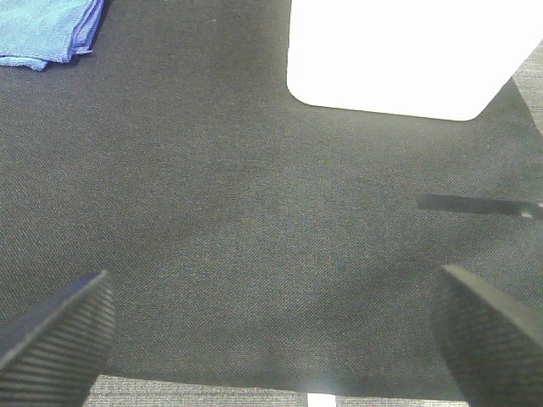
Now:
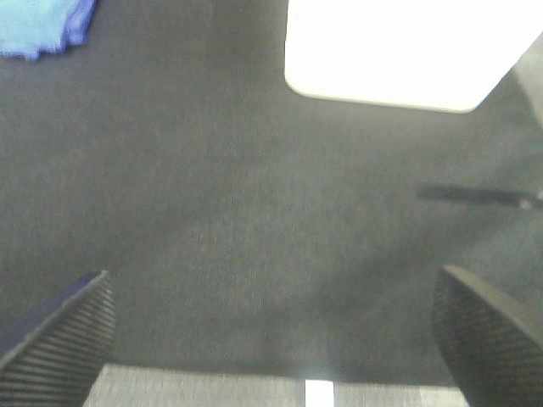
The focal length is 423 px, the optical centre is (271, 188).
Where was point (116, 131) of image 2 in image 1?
[121, 142]
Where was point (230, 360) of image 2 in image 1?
[233, 370]
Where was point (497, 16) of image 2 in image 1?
[497, 29]
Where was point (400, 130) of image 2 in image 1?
[402, 140]
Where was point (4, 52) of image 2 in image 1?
[10, 62]
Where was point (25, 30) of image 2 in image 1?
[31, 42]
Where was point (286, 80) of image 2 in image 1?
[288, 90]
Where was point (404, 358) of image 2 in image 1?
[406, 368]
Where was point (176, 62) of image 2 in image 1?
[180, 73]
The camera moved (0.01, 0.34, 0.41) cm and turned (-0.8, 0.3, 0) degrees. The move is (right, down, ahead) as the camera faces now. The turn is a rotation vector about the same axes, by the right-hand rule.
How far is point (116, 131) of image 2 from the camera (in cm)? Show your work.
Same point in image 1: (121, 142)
Lens distortion: small
Without the rotation = (121, 142) rotated by (0.8, -0.3, 0) degrees = (118, 136)
Disparity in y = 136 - 131 = 5 px, too small to triangulate
Estimated depth ≈ 41.8 cm
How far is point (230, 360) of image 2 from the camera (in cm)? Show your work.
Same point in image 1: (233, 370)
Lens distortion: small
Without the rotation = (233, 370) rotated by (0.8, -0.3, 0) degrees = (231, 363)
Disparity in y = 363 - 360 = 3 px, too small to triangulate
Estimated depth ≈ 31.6 cm
